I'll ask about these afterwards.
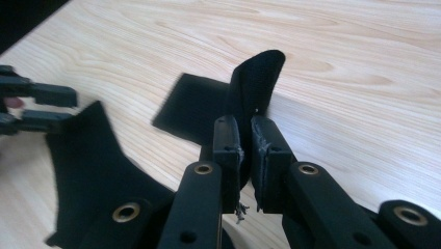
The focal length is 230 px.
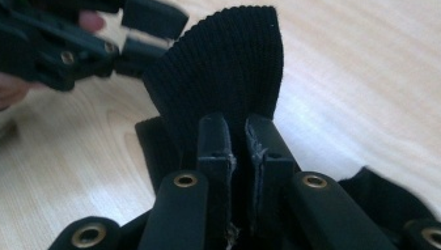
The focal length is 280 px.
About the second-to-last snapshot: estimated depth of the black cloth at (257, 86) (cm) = 12
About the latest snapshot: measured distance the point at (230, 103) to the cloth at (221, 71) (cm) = 1
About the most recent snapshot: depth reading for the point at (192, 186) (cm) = 7
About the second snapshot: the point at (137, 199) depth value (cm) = 19
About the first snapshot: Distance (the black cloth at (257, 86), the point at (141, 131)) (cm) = 16
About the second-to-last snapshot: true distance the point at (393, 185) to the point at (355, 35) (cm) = 16
